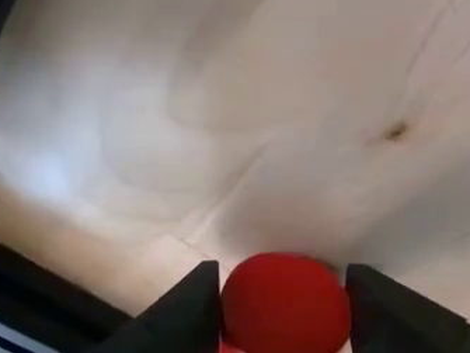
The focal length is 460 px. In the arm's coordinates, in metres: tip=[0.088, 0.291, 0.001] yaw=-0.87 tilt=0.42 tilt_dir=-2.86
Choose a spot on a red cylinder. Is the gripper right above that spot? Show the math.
Red cylinder: at (286, 305)
Where the gripper would land: (271, 285)
Error right in the image ≈ 0.004 m
Error up in the image ≈ 0.006 m (as if seen from straight overhead; perspective puts the point's pixel below the landing spot)
Image right, in the arm's axes = (cos(yaw), sin(yaw)) = (cos(-0.87), sin(-0.87)) = (0.645, -0.764)
Image up, in the arm's axes = (-sin(yaw), cos(yaw)) = (0.764, 0.645)
Move = error right · image right + error up · image up = 0.004 · (0.645, -0.764) + 0.006 · (0.764, 0.645) = (0.007, 0.001) m
New position = tip + move = (0.088, 0.291) + (0.007, 0.001) = (0.095, 0.292) m
Length of the move = √(0.007² + 0.001²) = 0.007 m
Lined up (within 0.02 m)? 0.007 < 0.02, so yes
